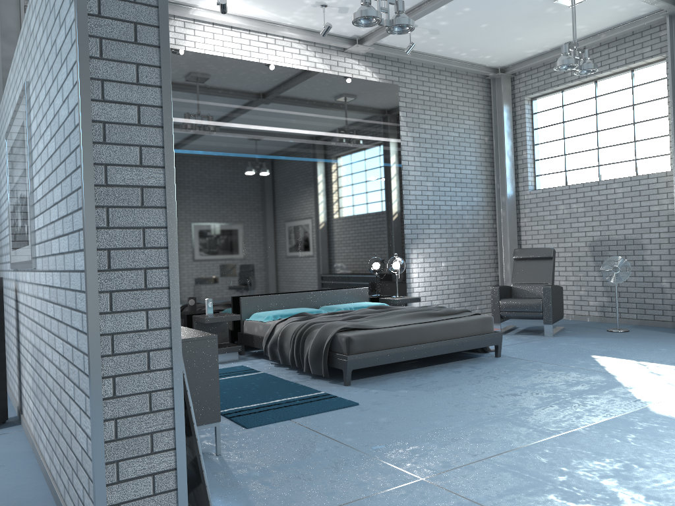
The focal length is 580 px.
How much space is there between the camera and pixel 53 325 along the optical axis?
2.68 metres

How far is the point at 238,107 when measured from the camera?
22.9 feet

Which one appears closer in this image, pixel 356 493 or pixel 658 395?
pixel 356 493

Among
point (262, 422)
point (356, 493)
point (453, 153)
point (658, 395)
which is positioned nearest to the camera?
point (356, 493)

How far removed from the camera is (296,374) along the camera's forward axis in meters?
5.50

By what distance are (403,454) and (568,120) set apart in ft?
23.5

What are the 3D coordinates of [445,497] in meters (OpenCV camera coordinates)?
(0.49, 1.10, 2.62)

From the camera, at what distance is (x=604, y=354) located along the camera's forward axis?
231 inches

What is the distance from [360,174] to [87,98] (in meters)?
6.11

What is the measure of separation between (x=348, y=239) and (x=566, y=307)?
359 centimetres

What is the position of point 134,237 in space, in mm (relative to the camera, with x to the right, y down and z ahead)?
(-705, -54, 2026)

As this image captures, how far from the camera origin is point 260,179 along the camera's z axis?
7.10 meters

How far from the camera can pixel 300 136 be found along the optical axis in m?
7.43

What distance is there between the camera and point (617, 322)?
7399 mm

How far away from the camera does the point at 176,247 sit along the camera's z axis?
2.10 meters

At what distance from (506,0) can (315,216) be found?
11.2ft

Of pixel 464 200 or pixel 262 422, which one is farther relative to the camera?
pixel 464 200

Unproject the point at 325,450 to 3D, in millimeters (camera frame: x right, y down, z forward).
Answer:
(-65, 1122, 3310)

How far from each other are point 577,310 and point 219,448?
6797mm

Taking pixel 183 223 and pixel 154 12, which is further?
pixel 183 223

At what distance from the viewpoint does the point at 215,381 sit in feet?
10.8

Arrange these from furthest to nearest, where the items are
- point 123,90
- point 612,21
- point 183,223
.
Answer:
point 612,21 → point 183,223 → point 123,90

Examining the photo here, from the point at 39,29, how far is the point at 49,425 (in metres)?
1.92
